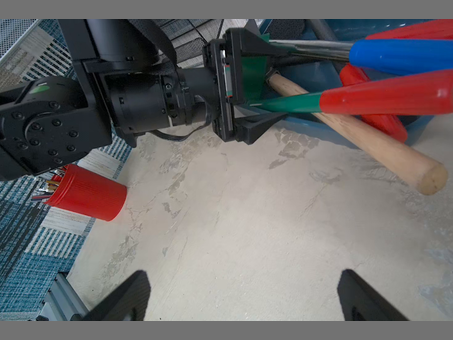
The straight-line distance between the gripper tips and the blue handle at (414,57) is 206 mm.
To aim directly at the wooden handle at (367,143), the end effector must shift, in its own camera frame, up.
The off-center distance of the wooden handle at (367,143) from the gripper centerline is 110 mm to the right.
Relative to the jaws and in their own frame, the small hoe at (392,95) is 105 mm to the right, 64 mm up and 91 mm forward.
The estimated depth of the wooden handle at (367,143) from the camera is 186 mm.
